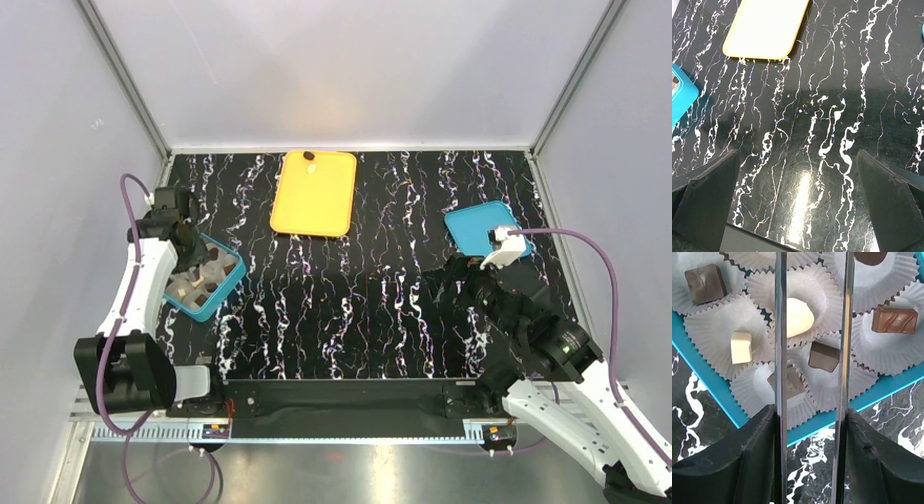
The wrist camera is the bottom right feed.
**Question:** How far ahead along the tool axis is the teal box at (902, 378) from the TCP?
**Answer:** 7 cm.

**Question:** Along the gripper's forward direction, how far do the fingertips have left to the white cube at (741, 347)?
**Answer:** 9 cm.

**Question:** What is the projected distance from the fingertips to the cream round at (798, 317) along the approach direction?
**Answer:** 10 cm.

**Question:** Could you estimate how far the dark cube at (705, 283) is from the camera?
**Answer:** 23 cm.

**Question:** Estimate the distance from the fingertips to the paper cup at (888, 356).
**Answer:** 13 cm.

